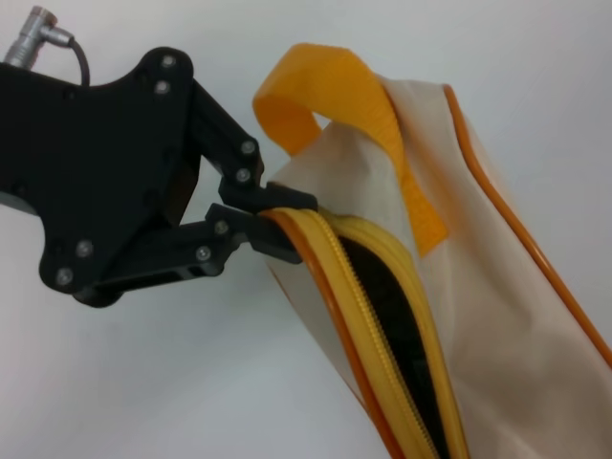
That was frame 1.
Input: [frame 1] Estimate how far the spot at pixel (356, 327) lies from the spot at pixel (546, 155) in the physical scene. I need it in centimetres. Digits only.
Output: 22.5
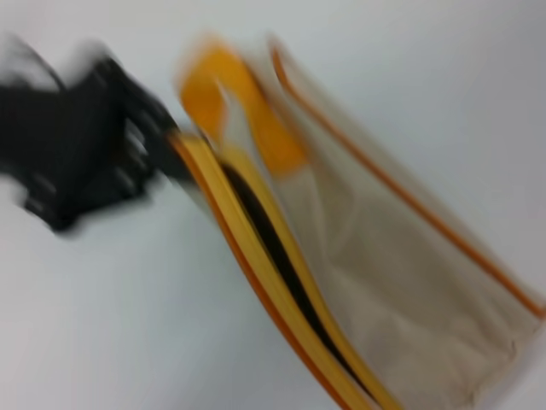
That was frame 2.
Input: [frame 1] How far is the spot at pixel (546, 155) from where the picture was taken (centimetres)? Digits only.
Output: 34.0
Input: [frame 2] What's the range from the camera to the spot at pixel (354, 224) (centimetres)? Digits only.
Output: 32.8
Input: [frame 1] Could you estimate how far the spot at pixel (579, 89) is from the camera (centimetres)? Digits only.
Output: 34.8
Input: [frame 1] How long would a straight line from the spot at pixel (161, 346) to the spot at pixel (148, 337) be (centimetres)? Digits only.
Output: 1.0
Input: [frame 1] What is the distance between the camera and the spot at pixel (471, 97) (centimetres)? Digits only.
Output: 35.6
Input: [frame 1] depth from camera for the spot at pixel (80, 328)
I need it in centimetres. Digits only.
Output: 35.0
